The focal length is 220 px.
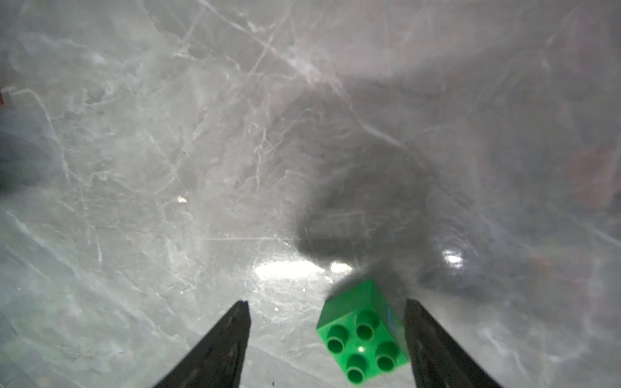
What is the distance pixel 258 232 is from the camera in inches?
4.88

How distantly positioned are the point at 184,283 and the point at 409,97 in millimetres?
168

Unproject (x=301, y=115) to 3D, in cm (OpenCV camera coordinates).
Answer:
(-0.9, -3.4, 10.7)

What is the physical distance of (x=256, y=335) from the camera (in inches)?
5.40

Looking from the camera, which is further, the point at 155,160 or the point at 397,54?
the point at 155,160

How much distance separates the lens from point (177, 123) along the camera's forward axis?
124 millimetres

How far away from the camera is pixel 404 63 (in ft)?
0.305

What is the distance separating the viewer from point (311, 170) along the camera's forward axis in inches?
4.35

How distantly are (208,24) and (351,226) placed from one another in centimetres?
12.0

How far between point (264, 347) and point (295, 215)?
0.086 metres

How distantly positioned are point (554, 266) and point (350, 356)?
9.6 cm

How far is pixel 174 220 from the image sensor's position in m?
0.137

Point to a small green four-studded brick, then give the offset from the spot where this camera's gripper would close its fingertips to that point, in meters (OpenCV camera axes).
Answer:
(363, 332), offset (0.018, 0.009, 0.001)

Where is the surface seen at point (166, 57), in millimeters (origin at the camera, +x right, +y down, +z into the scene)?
(-85, -67, 119)

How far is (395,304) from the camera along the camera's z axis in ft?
0.369

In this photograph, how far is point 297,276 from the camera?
4.84 inches

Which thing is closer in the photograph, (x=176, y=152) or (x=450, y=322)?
(x=450, y=322)

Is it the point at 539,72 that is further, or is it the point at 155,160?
the point at 155,160
